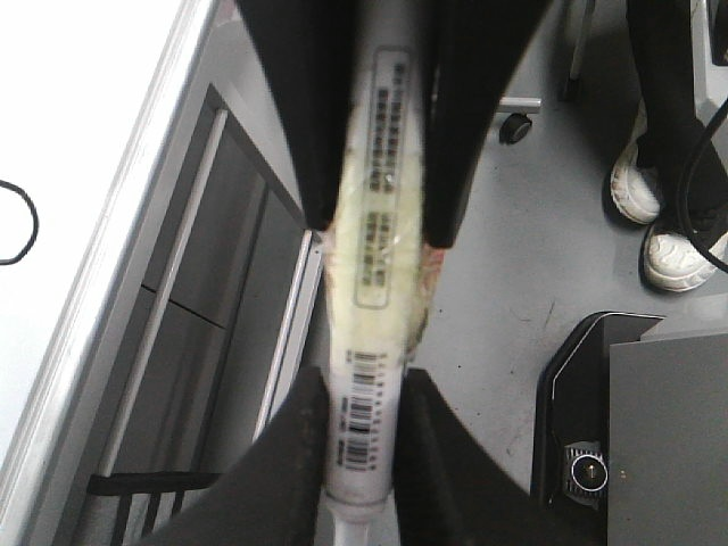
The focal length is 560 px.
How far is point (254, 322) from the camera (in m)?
1.135
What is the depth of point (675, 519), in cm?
60.8
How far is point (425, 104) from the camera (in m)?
0.092
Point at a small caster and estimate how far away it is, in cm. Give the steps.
Position in the image: (516, 125)
Edge pixels: (501, 141), (527, 116)
Size in pixels = √((527 - 501)² + (141 - 116)²) = 36 px
Real size ≈ 7.2 cm
Distance from the camera = focal length × real size / size in pixels = 560 × 7.2 / 36 = 112.0 cm
